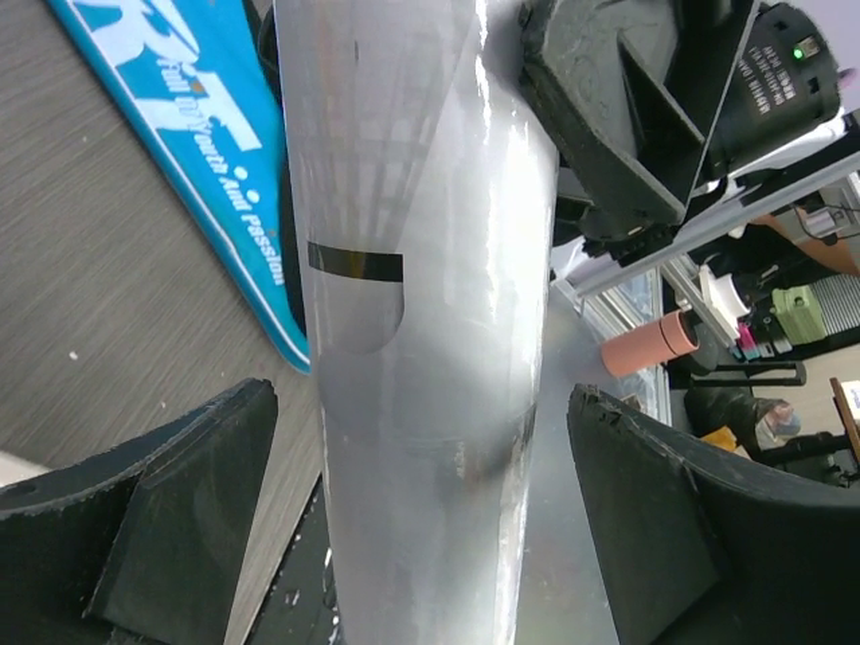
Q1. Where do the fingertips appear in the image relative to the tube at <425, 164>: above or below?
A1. below

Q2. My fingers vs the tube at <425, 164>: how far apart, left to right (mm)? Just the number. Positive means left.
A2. -2

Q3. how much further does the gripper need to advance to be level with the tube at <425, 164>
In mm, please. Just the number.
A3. 5

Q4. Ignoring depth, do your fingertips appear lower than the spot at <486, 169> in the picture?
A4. yes

